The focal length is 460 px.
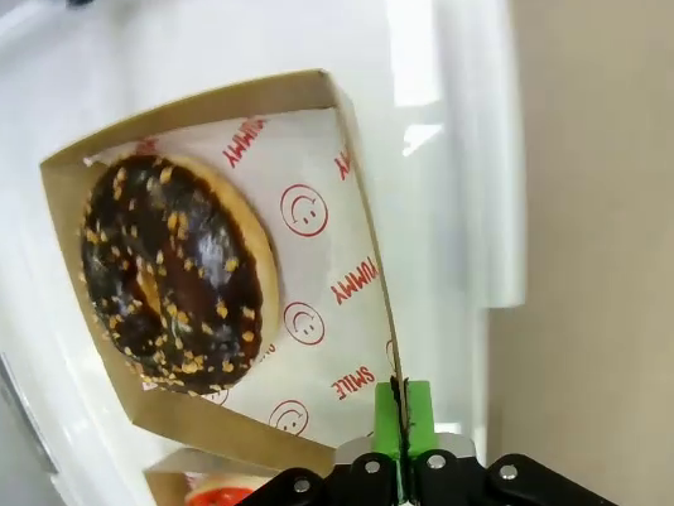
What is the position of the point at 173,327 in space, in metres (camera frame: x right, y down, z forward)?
(-0.058, 0.026, 0.154)

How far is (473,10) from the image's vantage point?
0.485 ft

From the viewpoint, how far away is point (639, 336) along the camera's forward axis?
0.674 feet

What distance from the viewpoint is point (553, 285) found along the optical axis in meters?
0.20

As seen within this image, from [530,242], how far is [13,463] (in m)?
0.34

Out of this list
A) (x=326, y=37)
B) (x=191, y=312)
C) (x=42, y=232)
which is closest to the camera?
(x=191, y=312)

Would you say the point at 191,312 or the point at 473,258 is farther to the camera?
the point at 473,258

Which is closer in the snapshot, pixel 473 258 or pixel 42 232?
pixel 473 258

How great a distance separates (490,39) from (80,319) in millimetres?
249

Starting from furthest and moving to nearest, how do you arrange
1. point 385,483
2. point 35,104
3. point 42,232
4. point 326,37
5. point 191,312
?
1. point 42,232
2. point 35,104
3. point 326,37
4. point 191,312
5. point 385,483

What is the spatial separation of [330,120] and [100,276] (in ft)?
0.35

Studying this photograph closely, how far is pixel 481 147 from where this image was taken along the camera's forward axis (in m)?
0.16

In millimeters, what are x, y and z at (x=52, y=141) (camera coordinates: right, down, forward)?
(-149, -59, 203)

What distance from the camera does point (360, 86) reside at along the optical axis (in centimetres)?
17.9

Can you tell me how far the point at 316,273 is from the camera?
183 millimetres

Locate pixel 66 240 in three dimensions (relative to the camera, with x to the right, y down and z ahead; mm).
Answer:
(-125, -7, 185)

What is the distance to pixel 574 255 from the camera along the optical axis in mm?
197

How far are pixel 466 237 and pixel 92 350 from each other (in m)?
0.21

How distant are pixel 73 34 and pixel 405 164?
169 millimetres

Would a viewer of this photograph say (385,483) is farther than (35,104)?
No

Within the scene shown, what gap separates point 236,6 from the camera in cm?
17.0

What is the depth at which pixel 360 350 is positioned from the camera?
0.18 metres

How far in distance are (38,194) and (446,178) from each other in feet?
0.69
